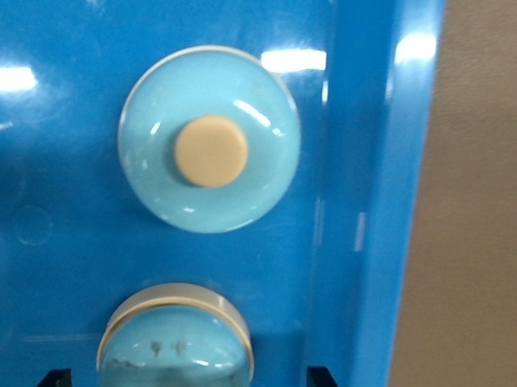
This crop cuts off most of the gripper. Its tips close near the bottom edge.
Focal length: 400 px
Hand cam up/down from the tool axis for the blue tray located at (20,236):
Up
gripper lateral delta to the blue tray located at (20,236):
Left 6.8 cm
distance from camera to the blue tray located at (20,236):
15.9 cm
